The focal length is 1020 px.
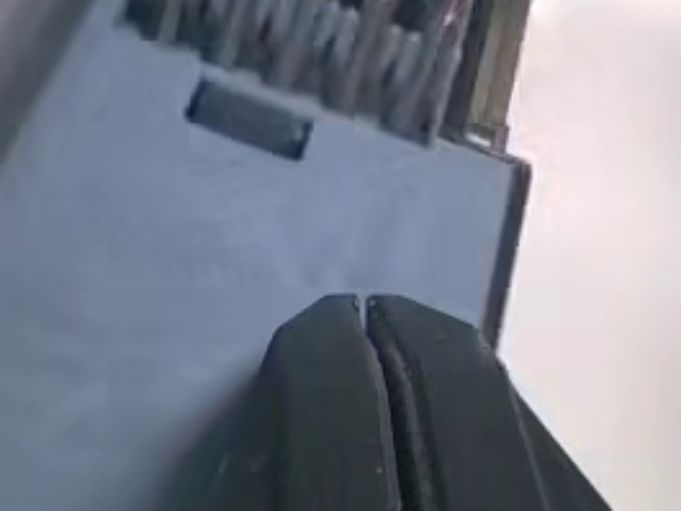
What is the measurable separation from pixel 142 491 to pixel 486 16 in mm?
82

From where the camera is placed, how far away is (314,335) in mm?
85

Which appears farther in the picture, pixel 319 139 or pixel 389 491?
pixel 319 139

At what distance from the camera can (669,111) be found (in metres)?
0.151

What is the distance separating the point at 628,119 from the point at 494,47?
24 mm

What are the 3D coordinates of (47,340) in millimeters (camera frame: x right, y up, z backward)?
(-28, -8, -95)

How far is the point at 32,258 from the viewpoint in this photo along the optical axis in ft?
0.327

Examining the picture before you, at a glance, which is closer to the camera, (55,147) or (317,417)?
(317,417)

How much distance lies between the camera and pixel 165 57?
4.61 inches

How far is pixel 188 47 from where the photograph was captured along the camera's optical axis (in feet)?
0.390

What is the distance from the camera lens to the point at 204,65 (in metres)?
0.118

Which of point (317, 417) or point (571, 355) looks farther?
point (571, 355)

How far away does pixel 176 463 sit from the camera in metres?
0.093

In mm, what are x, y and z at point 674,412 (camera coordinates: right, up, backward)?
(40, -19, -126)

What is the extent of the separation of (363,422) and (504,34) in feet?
0.279

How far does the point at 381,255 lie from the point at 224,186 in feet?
0.062

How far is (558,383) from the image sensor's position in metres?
0.121

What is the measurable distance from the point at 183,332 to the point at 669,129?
0.084 meters

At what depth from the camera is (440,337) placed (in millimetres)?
84

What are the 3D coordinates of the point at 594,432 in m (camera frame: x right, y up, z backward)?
(0.029, -0.021, -0.120)

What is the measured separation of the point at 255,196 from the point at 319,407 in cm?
4.4
